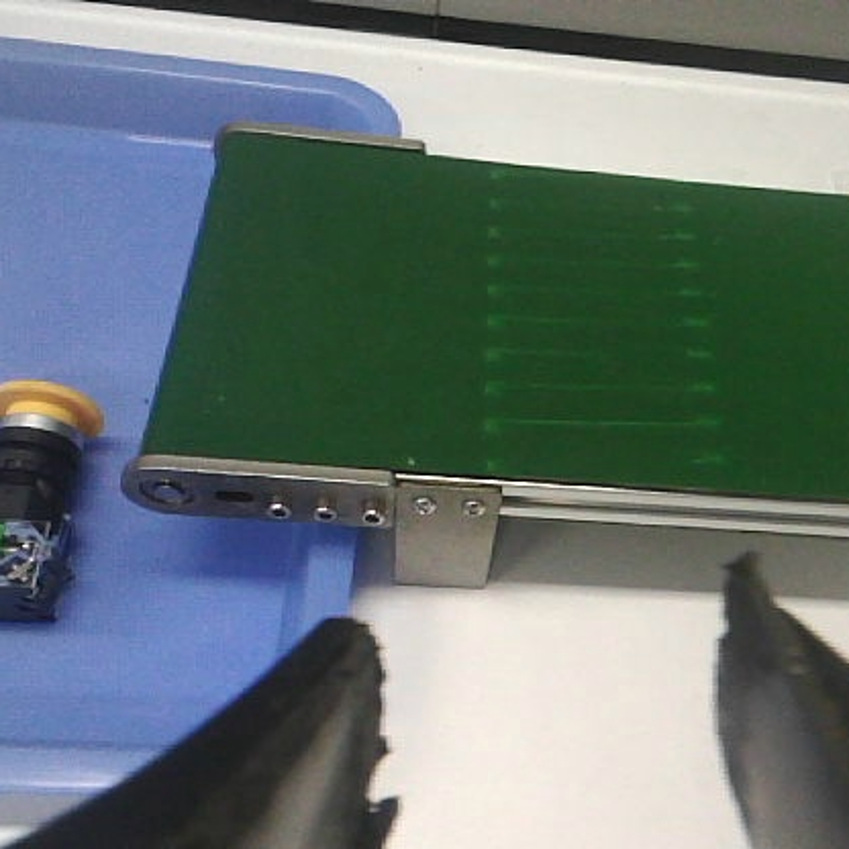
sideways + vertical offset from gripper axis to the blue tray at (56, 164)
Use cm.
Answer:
Left by 20.9 cm, then up by 3.3 cm.
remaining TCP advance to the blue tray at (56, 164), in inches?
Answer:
14.1 in.
